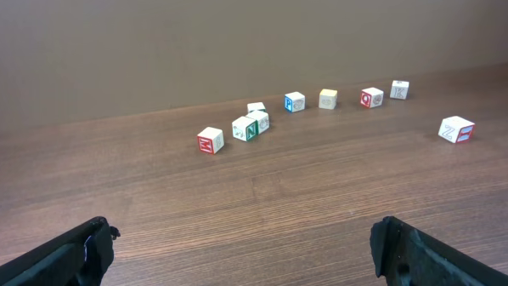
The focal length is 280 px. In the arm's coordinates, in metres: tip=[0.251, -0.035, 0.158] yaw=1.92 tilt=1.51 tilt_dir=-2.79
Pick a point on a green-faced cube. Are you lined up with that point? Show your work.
Green-faced cube: at (245, 129)
Spot straight below the gripper: below the image
Offset right in the image ≈ -0.014 m
Offset up in the image ≈ 0.336 m
Image right, in the arm's axes = (cos(yaw), sin(yaw)) = (cos(1.92), sin(1.92)) = (-0.342, 0.940)
Image up, in the arm's axes = (-sin(yaw), cos(yaw)) = (-0.940, -0.342)
Move = offset right × image right + offset up × image up = -0.014 × (-0.342, 0.940) + 0.336 × (-0.940, -0.342) = (-0.311, -0.128) m
New position = tip + move = (0.251, -0.035) + (-0.311, -0.128) = (-0.060, -0.163) m
Length of the move = √((-0.311)² + (-0.128)²) = 0.336 m
Lined up (within 0.02 m)? 0.336 ≥ 0.02, so no
